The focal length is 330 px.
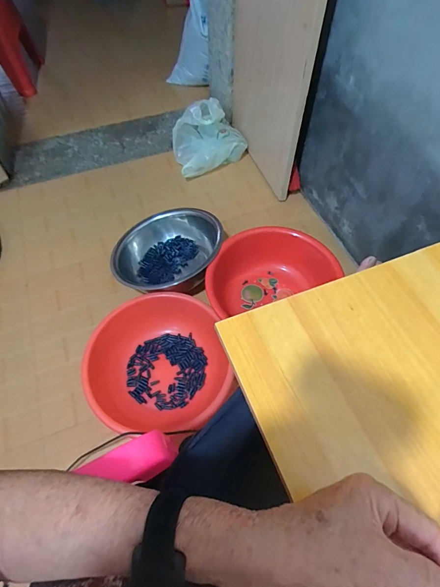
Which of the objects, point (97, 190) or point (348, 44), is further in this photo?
point (97, 190)

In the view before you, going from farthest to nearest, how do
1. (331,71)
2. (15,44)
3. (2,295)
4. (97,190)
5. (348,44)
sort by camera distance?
(15,44) → (97,190) → (2,295) → (331,71) → (348,44)

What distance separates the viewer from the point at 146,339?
0.905 m

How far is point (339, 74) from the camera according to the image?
86.5cm

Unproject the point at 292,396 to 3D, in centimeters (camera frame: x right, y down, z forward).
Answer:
(7.6, 10.8, 34.8)

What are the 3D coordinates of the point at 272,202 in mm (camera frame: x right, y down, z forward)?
(191, -329, 1202)

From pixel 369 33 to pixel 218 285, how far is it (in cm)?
67.1

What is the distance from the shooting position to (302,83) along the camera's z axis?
856 mm

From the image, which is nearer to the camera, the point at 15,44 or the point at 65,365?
the point at 65,365

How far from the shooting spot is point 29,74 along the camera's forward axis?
4.876 ft

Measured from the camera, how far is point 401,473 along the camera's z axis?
1.024 feet

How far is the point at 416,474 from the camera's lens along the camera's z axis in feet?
1.023

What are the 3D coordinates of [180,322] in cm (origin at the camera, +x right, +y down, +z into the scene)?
(-10.8, 8.1, 91.8)

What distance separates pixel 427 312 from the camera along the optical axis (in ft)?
1.321

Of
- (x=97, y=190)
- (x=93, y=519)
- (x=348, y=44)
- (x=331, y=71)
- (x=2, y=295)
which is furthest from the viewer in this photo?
(x=97, y=190)

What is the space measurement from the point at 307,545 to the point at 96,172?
134.3cm

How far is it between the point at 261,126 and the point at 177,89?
1.993 ft

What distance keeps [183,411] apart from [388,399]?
56.9 centimetres

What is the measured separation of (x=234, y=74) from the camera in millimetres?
1249

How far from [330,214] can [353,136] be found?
0.258 metres

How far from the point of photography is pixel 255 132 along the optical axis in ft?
4.091

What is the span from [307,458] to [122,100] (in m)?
1.643

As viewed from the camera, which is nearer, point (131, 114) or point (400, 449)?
point (400, 449)
